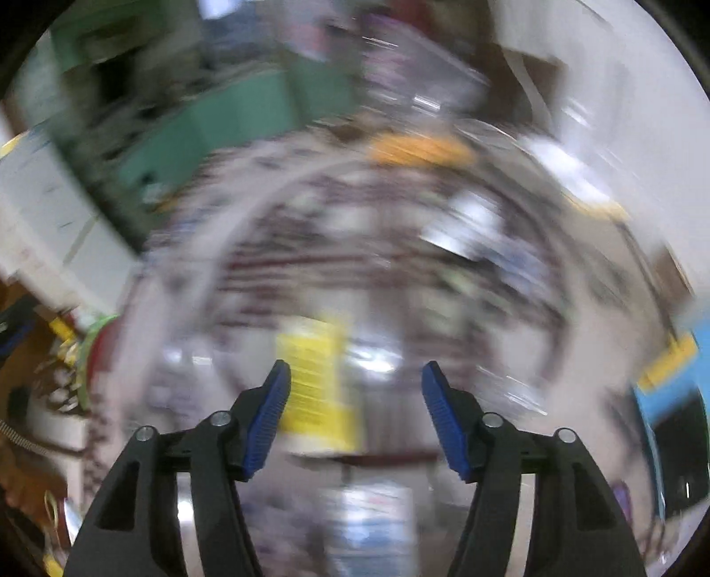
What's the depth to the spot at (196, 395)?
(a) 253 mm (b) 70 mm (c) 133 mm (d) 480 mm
a
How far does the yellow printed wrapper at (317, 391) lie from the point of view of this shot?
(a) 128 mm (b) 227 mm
b
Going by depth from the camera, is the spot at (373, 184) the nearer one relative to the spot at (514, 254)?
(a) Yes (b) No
b
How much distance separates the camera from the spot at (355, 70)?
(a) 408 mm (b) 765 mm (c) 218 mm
b
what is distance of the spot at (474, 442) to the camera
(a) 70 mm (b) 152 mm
a
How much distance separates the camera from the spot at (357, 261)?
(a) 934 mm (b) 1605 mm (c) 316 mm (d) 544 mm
c
